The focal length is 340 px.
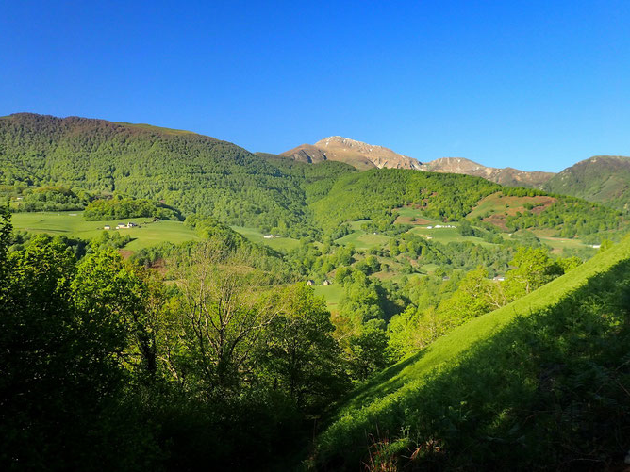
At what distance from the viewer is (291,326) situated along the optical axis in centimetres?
3003

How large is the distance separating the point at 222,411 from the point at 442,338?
1877cm

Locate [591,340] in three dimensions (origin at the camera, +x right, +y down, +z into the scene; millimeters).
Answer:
(7576, 2873, 8935)

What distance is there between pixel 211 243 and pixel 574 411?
87.4 feet

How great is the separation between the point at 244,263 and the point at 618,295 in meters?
25.9

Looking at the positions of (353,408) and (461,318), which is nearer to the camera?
(353,408)

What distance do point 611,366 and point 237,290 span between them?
77.3 feet

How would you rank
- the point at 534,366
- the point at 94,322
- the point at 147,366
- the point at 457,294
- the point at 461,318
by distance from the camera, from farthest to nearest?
the point at 457,294 > the point at 461,318 > the point at 147,366 > the point at 94,322 > the point at 534,366

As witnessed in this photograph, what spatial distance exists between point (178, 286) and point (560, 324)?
23688 millimetres

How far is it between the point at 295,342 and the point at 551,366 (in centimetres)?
2372

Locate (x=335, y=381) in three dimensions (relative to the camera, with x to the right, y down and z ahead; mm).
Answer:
(1912, 13415, 31119)

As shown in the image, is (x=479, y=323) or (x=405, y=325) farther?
(x=405, y=325)

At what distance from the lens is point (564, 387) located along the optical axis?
749 cm

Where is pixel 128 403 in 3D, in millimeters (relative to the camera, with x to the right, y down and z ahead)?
(-8210, 7443, 15338)

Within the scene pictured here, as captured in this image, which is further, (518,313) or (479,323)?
(479,323)

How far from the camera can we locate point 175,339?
84.0ft

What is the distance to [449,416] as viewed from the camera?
9.04 meters

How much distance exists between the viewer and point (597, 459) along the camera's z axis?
5212mm

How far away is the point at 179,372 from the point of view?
25.0 metres

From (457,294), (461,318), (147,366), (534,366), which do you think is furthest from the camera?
(457,294)

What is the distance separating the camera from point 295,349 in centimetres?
3061

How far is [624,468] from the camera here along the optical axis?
4.83 meters

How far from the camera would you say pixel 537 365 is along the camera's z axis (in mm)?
9599
